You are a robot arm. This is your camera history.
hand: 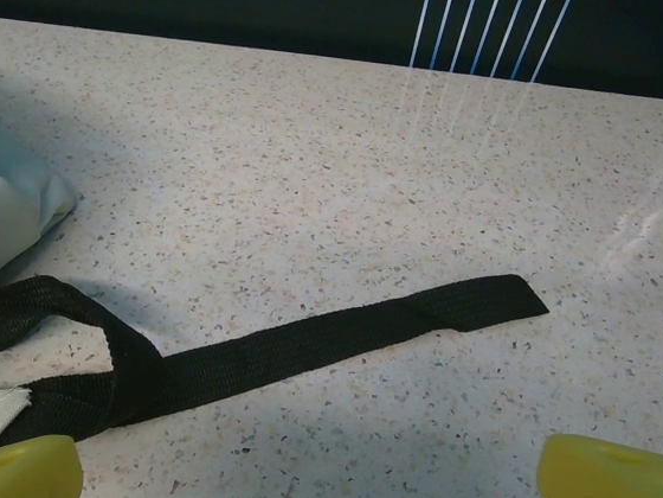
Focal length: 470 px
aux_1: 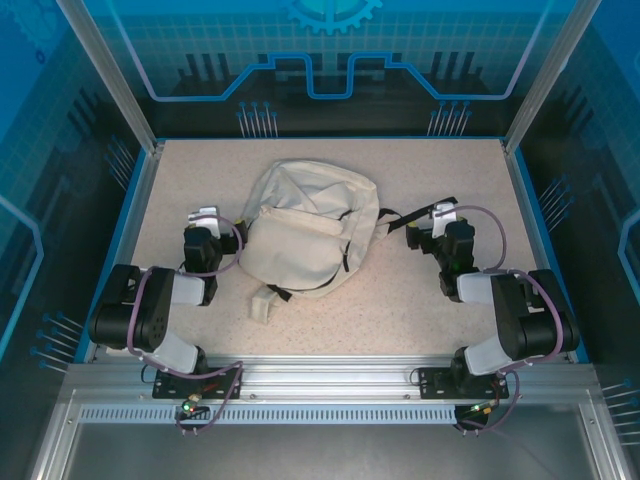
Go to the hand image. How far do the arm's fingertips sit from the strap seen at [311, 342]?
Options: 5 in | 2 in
5 in
